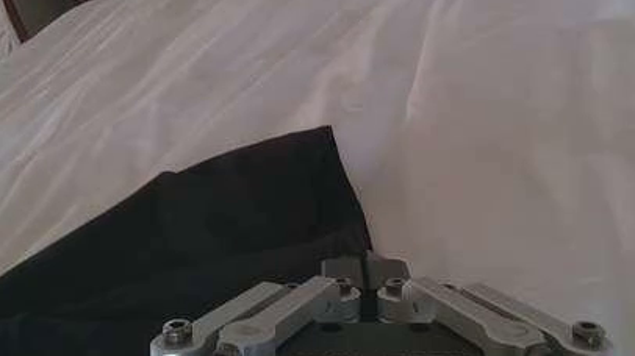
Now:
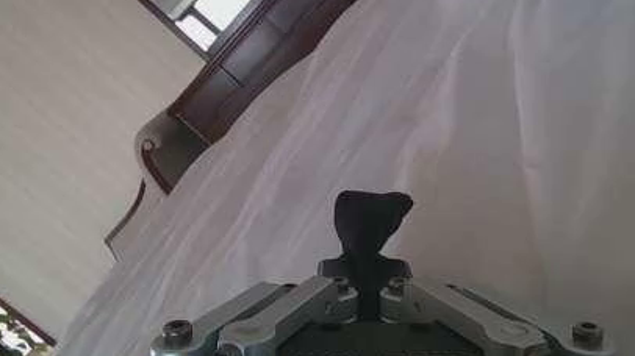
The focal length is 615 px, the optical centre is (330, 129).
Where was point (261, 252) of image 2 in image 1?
[172, 116]
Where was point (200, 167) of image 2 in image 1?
[77, 19]
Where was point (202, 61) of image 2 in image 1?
out of view
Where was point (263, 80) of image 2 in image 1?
out of view
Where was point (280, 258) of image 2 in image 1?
[194, 125]
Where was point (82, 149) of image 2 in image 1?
out of view
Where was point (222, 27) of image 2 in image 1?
out of view
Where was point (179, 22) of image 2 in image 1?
out of view
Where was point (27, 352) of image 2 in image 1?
out of view
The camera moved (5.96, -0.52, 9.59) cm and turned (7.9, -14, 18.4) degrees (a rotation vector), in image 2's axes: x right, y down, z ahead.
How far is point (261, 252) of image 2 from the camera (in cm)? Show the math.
In image 1: (172, 116)
Lens distortion: small
Corrected for the turn = (172, 116) rotated by (-7.9, 14, -18.4) degrees = (340, 225)
Shift in x = 340 - 261 = 79 px
Pixels from centre = 340 - 330 = 10 px
Depth = (focal length · move right - pixels from centre · move ahead) / shift = (615 · 5.96 - 10 · 9.59) / 79 = (3665.4 - 95.9) / 79 = 3569.5 / 79 = 45.2 cm
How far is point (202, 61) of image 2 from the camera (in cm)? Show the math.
In image 1: out of view, so can't triangulate
Estimated depth ≈ 366.0 cm
